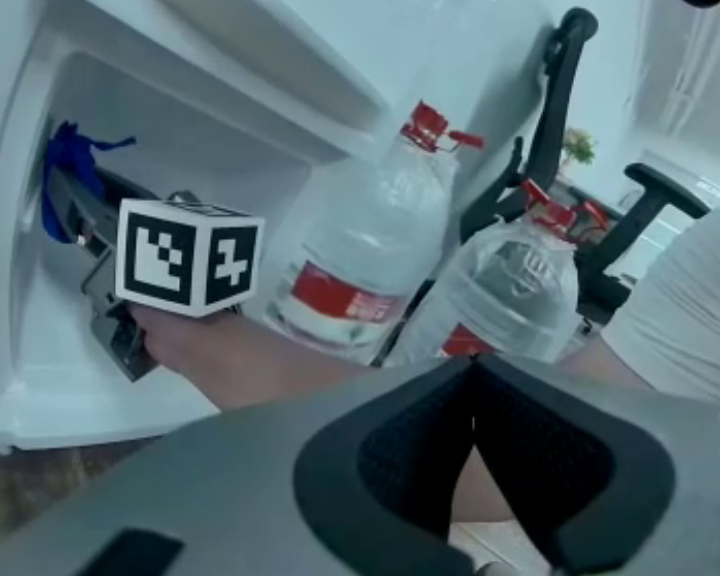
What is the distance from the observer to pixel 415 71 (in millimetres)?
250

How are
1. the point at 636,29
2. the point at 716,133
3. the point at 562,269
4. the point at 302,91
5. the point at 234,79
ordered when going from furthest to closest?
the point at 716,133, the point at 636,29, the point at 562,269, the point at 302,91, the point at 234,79

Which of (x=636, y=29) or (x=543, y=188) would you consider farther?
(x=636, y=29)

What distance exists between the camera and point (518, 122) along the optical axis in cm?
91.9

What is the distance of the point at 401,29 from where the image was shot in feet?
0.708

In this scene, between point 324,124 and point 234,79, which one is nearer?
point 234,79

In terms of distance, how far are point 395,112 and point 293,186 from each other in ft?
0.420

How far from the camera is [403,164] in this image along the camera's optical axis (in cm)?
39.8

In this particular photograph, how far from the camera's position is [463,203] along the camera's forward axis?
0.922 meters

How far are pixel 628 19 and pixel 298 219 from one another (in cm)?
221.9

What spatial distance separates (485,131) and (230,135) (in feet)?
2.708

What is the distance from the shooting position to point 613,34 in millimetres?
904

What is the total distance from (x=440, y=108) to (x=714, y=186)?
455.5 cm

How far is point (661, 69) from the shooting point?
171.1 centimetres

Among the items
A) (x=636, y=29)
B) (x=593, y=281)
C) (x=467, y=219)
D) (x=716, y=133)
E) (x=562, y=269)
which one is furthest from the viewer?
(x=716, y=133)

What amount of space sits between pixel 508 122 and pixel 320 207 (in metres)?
0.893

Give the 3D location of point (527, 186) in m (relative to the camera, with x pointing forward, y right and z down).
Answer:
(0.527, 0.323, -0.190)

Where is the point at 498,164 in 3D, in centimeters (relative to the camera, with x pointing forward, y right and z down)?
(97.7, 48.2, -43.6)

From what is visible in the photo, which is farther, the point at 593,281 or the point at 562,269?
the point at 593,281

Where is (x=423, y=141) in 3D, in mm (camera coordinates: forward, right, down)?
(430, 88, -219)

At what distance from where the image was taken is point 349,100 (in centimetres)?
20.4

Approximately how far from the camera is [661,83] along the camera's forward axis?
189.7 cm

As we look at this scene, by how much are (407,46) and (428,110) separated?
0.205 meters
